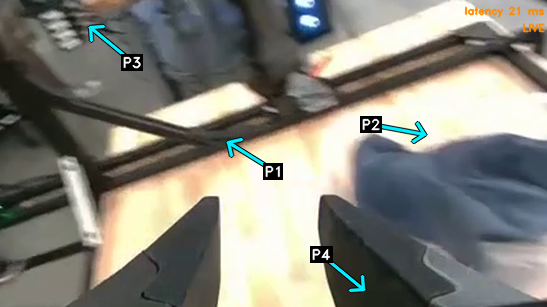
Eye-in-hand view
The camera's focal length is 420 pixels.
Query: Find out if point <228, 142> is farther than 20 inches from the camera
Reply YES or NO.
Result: YES
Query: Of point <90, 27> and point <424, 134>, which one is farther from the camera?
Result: point <90, 27>
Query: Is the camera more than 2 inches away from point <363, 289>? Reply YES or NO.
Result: YES
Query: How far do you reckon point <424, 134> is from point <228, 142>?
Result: approx. 12.6 inches
